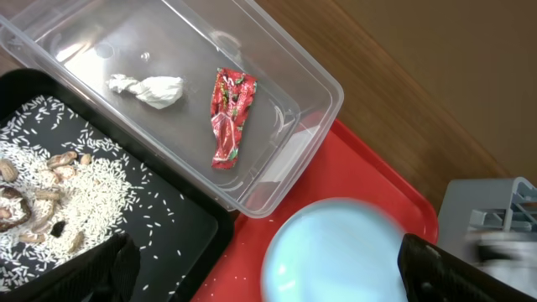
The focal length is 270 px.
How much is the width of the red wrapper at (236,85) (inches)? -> 1.7 in
